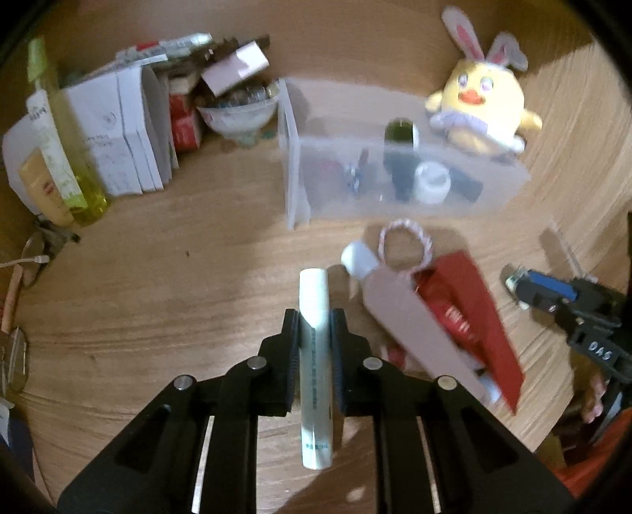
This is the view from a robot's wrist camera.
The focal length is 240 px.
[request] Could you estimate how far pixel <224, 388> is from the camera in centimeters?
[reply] 6.2 centimeters.
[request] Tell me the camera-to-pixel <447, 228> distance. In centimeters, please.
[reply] 21.3 centimeters.
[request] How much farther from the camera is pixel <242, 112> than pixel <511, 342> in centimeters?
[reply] 7.7 centimeters.
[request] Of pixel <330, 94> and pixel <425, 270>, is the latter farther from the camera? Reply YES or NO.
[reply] NO.
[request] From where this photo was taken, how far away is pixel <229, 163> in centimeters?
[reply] 24.0 centimeters.
